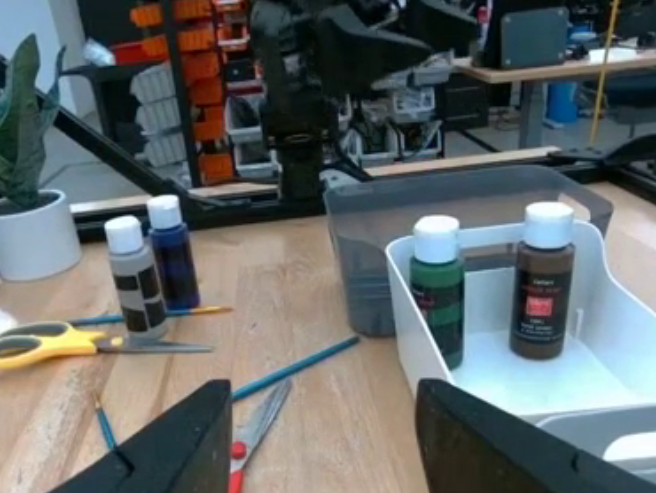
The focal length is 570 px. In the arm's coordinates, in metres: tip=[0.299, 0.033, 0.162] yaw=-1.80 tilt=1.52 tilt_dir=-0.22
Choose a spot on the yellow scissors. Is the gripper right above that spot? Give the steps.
Yellow scissors: at (34, 343)
Spot straight below the gripper: below the picture
Error right in the picture: about -0.217 m
Error up in the picture: about 0.318 m
Picture right, in the arm's axes = (cos(yaw), sin(yaw)) = (cos(-1.80), sin(-1.80)) = (-0.227, -0.974)
Picture up, in the arm's axes = (-sin(yaw), cos(yaw)) = (0.974, -0.227)
Move = error right * picture right + error up * picture up = -0.217 * (-0.227, -0.974) + 0.318 * (0.974, -0.227) = (0.359, 0.139) m
Goal = tip + move = (0.299, 0.033) + (0.359, 0.139) = (0.658, 0.172) m
Distance to move = sqrt(0.359^2 + 0.139^2) = 0.385 m
Lined up (within 0.02 m)? 0.385 >= 0.02, so no
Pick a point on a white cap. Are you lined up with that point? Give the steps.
White cap: at (435, 229)
Spot straight below the gripper: below the picture
Error right in the picture: about 0.088 m
Error up in the picture: about 0.244 m
Picture right, in the arm's axes = (cos(yaw), sin(yaw)) = (cos(-1.80), sin(-1.80)) = (-0.227, -0.974)
Picture up, in the arm's axes = (-sin(yaw), cos(yaw)) = (0.974, -0.227)
Move = error right * picture right + error up * picture up = 0.088 * (-0.227, -0.974) + 0.244 * (0.974, -0.227) = (0.218, -0.141) m
Goal = tip + move = (0.299, 0.033) + (0.218, -0.141) = (0.517, -0.108) m
Distance to move = sqrt(0.218^2 + (-0.141)^2) = 0.260 m
Lined up (within 0.02 m)? 0.260 >= 0.02, so no
